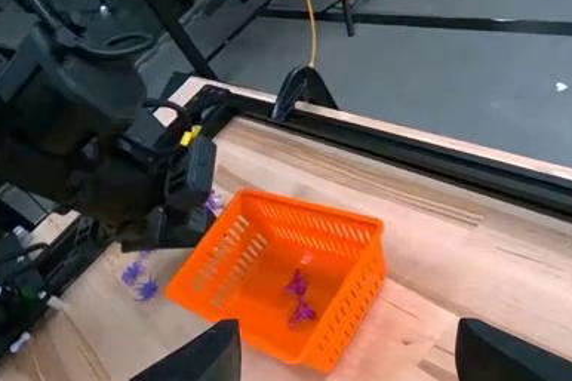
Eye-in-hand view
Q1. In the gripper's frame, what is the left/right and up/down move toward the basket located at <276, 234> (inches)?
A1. It's 1.6in to the left and 3.1in down.

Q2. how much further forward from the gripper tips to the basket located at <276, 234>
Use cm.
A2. 31.3cm ahead.

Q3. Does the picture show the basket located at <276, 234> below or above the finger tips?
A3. In the picture, the basket located at <276, 234> is above the finger tips.

